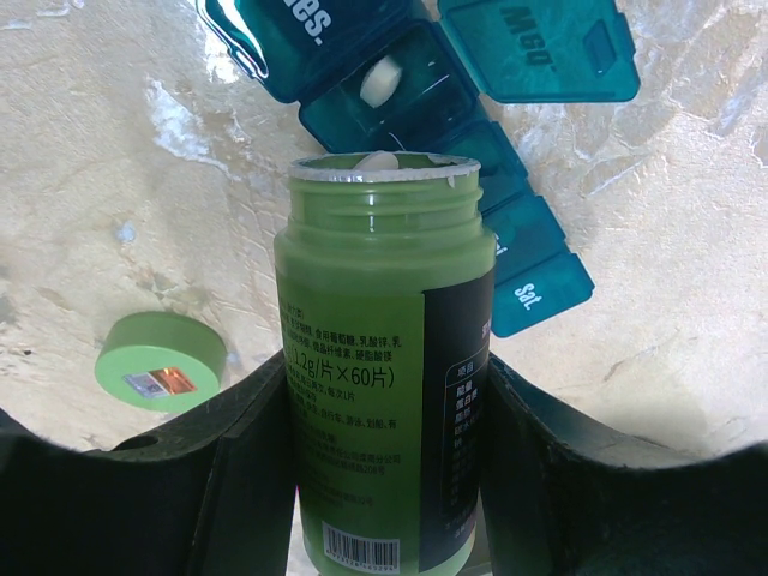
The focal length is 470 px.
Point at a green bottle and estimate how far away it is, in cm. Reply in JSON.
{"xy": [384, 277], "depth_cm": 8.3}
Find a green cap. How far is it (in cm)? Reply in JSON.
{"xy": [160, 360], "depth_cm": 18.6}
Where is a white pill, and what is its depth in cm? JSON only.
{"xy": [381, 79], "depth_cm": 11.0}
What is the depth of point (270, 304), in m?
0.19
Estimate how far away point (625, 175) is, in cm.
15.9
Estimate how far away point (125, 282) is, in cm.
17.8
